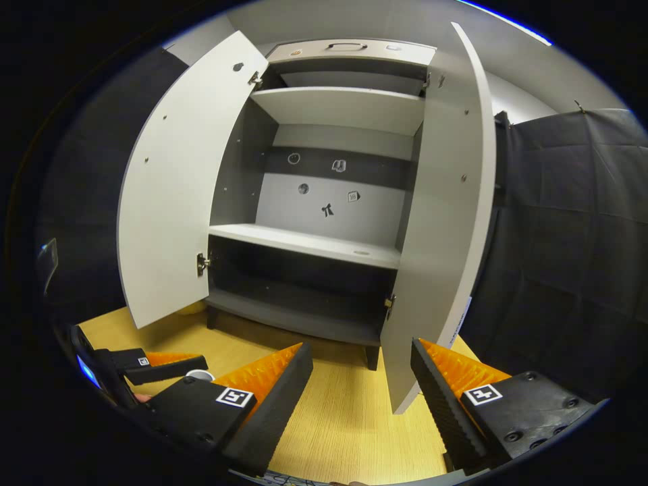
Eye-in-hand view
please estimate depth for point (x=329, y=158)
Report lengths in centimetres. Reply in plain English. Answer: About 65.3 centimeters from the camera.
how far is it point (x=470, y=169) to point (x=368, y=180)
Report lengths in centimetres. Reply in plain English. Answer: The distance is about 49.7 centimeters.
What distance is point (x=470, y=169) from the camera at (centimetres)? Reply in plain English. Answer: Its depth is about 16.2 centimeters.
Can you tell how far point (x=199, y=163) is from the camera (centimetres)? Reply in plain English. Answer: Close to 39.9 centimeters.
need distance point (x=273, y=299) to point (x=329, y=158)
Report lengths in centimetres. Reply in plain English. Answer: Best guess: 52.5 centimeters.
